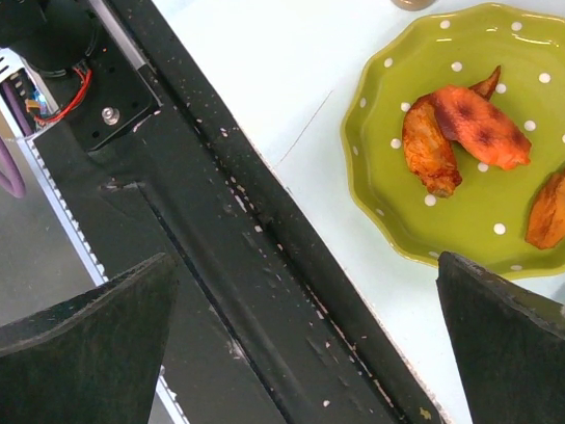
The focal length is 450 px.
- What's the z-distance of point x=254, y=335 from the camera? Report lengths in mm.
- ~317 mm
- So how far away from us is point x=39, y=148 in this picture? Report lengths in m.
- ~0.383 m
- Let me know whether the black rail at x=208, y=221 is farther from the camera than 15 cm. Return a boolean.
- true
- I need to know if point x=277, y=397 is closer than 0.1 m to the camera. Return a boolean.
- false
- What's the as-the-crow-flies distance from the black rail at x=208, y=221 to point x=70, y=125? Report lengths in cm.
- ~14.8 cm
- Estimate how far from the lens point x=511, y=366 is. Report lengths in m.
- ~0.093 m
